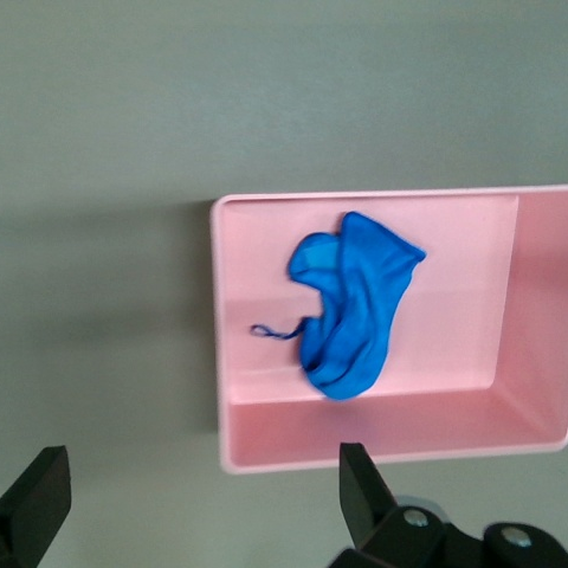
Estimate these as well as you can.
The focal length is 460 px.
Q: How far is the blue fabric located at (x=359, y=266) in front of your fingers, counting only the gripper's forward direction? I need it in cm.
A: 27.8 cm
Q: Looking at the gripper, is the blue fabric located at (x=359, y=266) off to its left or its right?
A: Right
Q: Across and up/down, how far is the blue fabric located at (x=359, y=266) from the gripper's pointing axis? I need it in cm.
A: 13.2 cm to the right, 4.6 cm up
